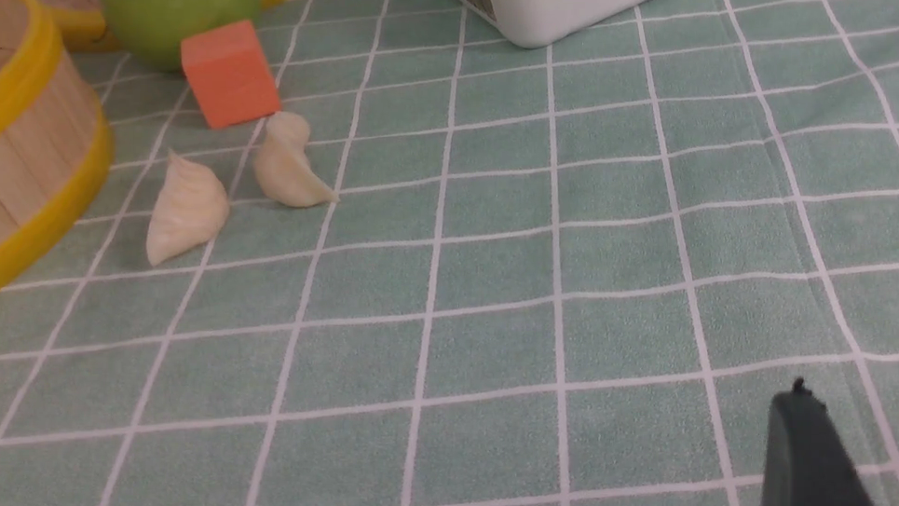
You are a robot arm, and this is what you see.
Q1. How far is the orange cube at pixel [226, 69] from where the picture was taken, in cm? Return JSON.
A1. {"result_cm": 40.0}

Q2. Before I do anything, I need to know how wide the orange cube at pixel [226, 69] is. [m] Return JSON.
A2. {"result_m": 0.036}

